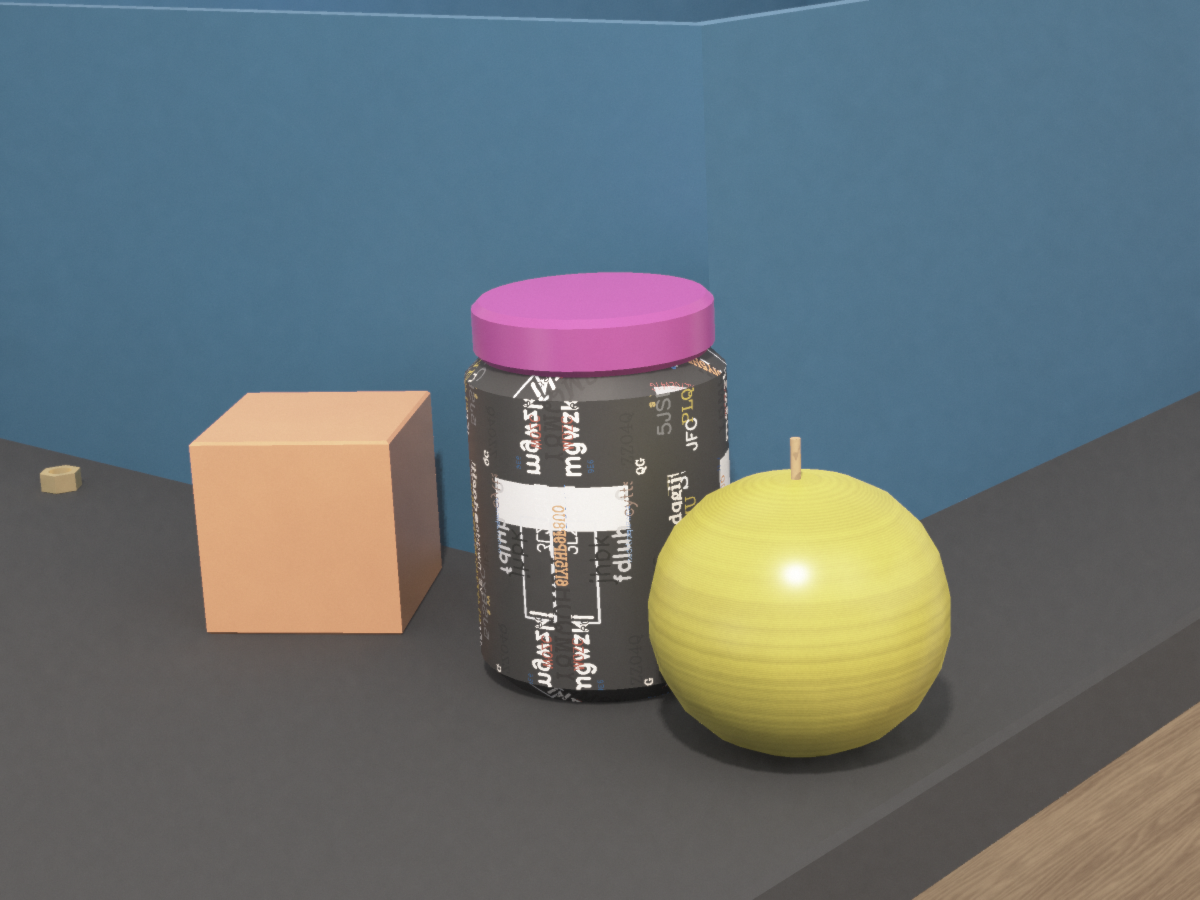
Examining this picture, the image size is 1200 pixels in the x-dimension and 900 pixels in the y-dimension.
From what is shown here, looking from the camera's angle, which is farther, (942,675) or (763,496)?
(942,675)

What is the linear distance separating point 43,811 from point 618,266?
0.226 m

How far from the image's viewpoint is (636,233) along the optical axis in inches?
25.19

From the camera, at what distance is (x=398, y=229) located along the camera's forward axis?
0.705 m

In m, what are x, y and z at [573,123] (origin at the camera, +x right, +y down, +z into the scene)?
(-0.008, -0.095, 0.646)

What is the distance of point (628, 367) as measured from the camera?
56.3 cm

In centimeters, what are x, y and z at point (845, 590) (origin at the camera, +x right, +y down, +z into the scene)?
(5.7, 3.3, 51.5)

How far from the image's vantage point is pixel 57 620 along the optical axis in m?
0.672

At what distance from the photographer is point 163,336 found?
2.619 feet

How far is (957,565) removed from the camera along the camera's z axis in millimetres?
685

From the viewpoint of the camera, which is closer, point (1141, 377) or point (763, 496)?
point (763, 496)

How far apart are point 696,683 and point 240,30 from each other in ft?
1.029

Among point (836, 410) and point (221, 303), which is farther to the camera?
point (221, 303)

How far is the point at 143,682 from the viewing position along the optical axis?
0.619 m

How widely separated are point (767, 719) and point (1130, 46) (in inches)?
14.55

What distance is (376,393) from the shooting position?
2.247ft

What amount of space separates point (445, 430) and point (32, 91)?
0.227 m
